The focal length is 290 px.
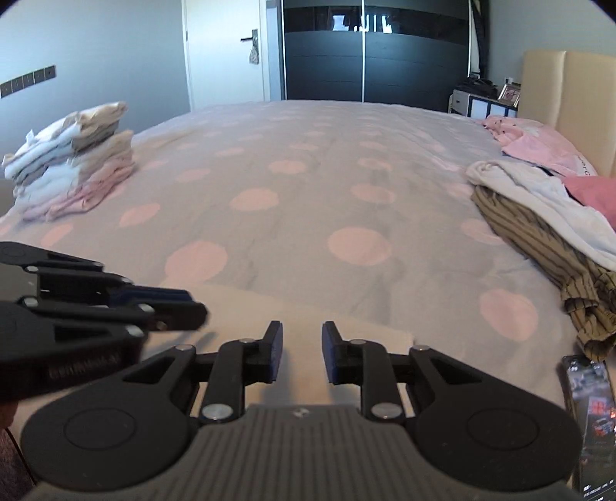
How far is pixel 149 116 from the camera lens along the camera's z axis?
202.4 cm

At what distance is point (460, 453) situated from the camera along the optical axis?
0.039 meters

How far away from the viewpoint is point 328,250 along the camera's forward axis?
31.8 centimetres

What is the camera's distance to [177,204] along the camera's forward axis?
422 mm

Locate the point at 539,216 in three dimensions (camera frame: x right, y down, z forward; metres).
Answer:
(0.335, -0.062, 0.308)

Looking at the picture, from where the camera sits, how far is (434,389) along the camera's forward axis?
61mm

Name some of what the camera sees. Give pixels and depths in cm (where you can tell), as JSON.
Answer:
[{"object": "bed", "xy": [293, 185], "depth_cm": 46.2}, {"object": "cream cloth", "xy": [308, 308]}]

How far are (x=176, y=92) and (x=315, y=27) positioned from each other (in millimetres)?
1429

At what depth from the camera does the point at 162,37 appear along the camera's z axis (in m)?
1.793

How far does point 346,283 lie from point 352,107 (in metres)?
1.234

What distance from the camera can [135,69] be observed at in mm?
1674

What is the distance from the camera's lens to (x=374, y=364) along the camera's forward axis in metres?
0.082

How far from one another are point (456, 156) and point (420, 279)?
0.535m

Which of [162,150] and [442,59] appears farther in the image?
[442,59]

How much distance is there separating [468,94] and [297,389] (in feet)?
6.201

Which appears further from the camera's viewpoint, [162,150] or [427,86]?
[427,86]

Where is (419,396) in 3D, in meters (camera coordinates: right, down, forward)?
(0.033, 0.039, 0.072)

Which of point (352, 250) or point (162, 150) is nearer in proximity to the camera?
point (352, 250)
